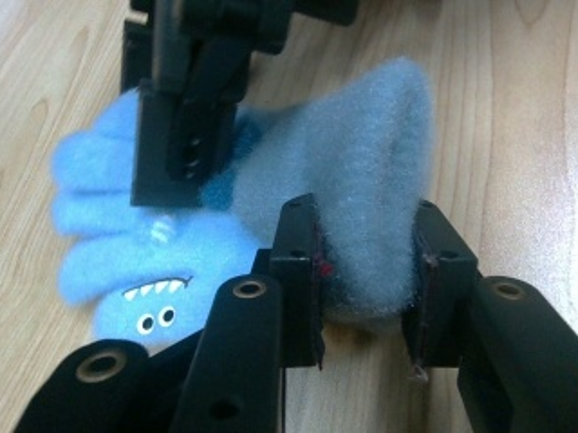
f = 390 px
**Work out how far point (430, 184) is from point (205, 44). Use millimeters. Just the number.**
74

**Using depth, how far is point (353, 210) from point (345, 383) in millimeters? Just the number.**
49

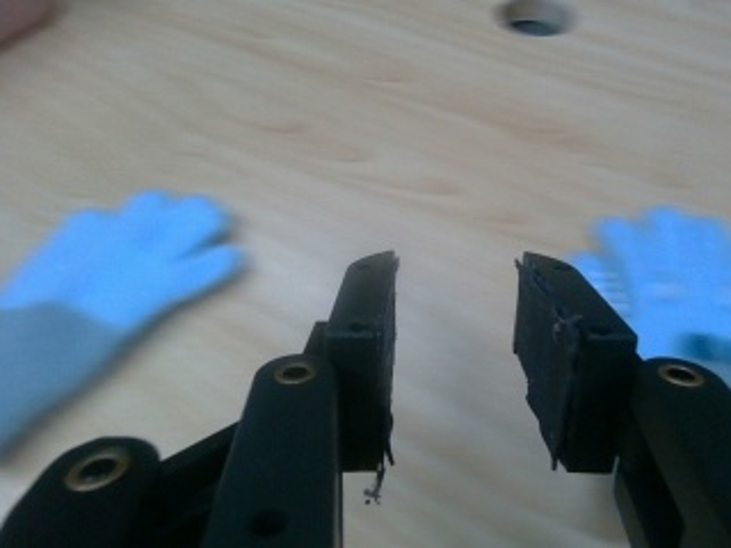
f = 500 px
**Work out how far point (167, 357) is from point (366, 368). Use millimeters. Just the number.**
151

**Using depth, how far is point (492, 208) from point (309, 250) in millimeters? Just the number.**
87

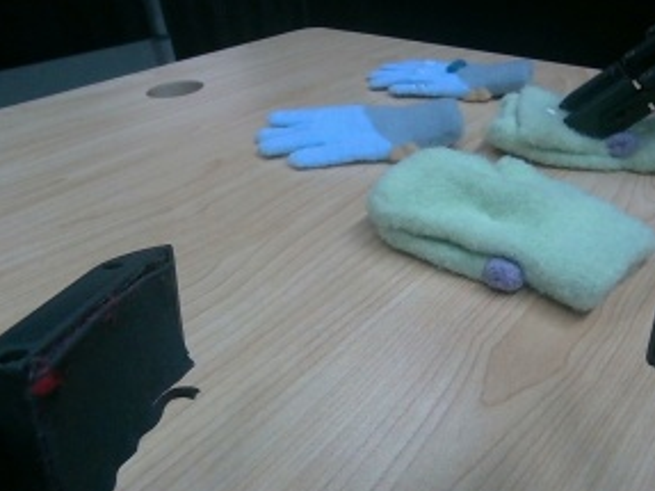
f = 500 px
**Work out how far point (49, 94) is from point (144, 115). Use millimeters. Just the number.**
1375

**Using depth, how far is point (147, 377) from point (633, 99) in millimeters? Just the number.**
272

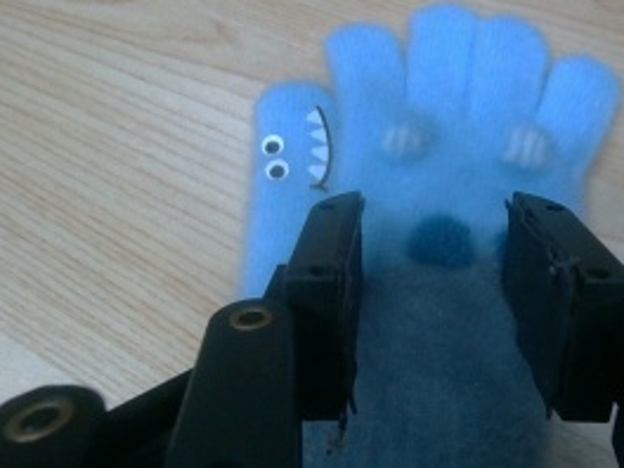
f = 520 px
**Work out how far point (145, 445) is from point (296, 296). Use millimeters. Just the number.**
26

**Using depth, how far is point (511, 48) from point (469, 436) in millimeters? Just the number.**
97

